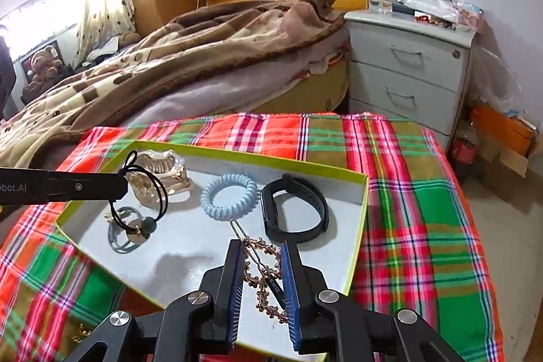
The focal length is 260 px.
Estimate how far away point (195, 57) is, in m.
0.599
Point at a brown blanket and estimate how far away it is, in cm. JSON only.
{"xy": [53, 118], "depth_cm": 66.8}
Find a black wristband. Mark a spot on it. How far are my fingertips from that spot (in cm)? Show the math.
Where the fingertips would meet: at (262, 254), depth ≈ 12.9 cm
Black wristband: at (295, 186), depth ≈ 22.7 cm
Forward = object depth − fingertip depth = 22.7 − 12.9 = 9.8 cm
Right of the fingertips ≈ 3.0 cm
Down from the fingertips ≈ -3.4 cm
Distance = √(forward² + right² + down²) = √(9.8² + 3.0² + (-3.4)²) = 10.8 cm
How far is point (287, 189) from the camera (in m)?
0.234
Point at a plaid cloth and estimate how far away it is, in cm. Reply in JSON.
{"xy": [421, 260], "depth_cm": 16.4}
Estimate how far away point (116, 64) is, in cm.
95.5
